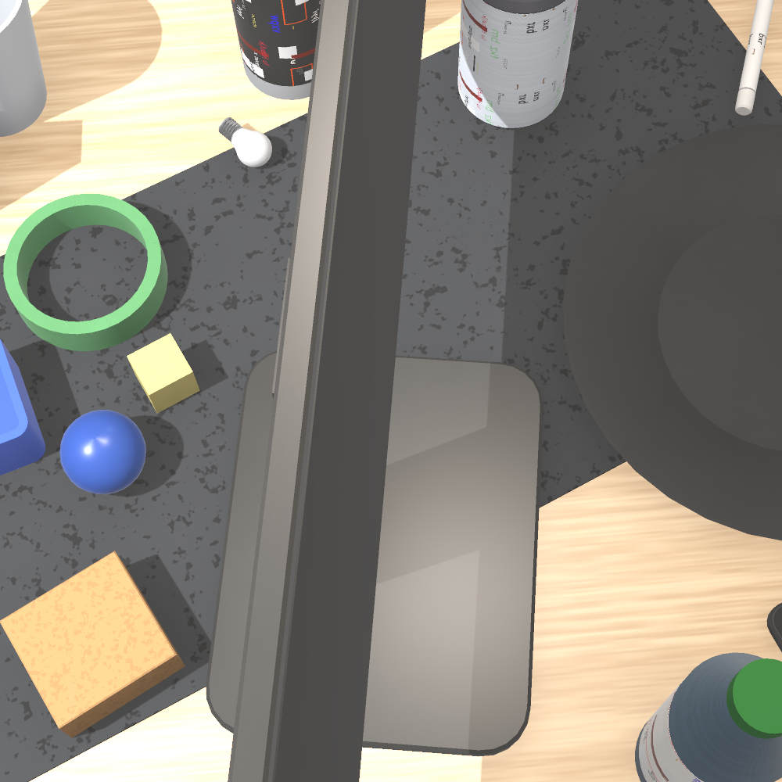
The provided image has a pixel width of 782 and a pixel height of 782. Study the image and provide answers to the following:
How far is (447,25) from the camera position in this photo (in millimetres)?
916

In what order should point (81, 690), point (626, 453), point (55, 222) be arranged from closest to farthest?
point (81, 690), point (626, 453), point (55, 222)

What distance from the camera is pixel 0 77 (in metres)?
0.829

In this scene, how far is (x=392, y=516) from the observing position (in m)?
0.780

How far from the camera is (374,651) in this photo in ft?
2.466

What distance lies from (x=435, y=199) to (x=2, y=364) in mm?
273

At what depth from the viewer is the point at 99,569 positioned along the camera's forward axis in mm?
750

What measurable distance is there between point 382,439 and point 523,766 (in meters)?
0.214

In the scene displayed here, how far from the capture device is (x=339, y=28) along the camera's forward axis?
0.352 meters

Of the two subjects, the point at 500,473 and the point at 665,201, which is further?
the point at 665,201

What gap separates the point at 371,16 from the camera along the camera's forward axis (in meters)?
0.410

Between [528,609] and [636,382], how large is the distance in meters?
0.146

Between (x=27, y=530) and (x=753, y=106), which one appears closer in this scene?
(x=27, y=530)

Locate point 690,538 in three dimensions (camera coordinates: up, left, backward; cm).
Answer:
(-8.1, -16.5, -78.4)

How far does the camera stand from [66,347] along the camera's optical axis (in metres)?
0.830

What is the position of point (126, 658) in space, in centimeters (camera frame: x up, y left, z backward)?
(-13.7, 13.6, -73.1)

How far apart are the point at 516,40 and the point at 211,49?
0.719ft
